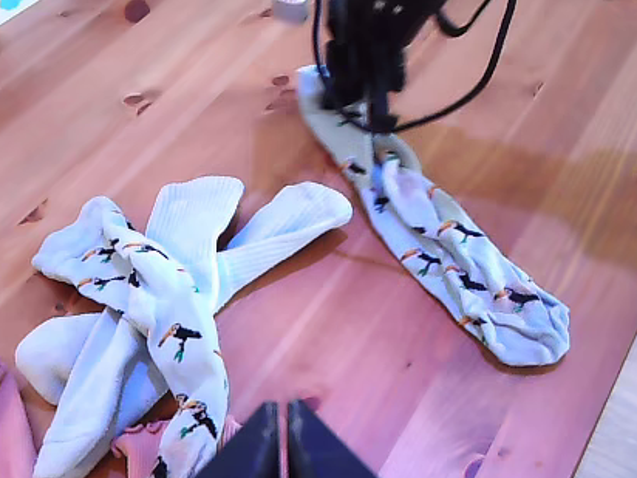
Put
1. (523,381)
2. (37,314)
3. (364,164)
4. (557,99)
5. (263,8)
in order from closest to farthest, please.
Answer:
(523,381)
(37,314)
(364,164)
(557,99)
(263,8)

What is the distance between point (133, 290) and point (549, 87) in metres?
0.376

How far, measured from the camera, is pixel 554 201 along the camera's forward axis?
505 mm

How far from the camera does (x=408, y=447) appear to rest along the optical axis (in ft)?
1.284

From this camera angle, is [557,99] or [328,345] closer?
[328,345]

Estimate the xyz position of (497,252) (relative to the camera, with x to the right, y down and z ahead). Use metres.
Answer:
(0.113, 0.009, 0.458)

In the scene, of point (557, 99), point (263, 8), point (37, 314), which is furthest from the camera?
point (263, 8)

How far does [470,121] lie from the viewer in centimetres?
56.4

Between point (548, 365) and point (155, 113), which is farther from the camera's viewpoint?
point (155, 113)

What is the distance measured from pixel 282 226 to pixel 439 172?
0.450ft

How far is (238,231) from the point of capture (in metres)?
0.499

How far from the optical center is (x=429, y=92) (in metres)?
0.589

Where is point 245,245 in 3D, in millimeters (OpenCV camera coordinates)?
(-48, 4, 453)

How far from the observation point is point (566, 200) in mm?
505

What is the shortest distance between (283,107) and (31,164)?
8.36 inches

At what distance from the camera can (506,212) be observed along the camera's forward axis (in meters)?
0.501

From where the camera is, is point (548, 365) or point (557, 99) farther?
point (557, 99)

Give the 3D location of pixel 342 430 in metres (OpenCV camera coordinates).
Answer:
(0.014, 0.110, 0.399)

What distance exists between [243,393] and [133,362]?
6.9 centimetres

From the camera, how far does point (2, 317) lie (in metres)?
0.460

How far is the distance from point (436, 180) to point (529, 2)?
24.1cm

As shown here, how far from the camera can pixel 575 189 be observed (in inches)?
20.14

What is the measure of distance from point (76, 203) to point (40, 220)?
29 millimetres
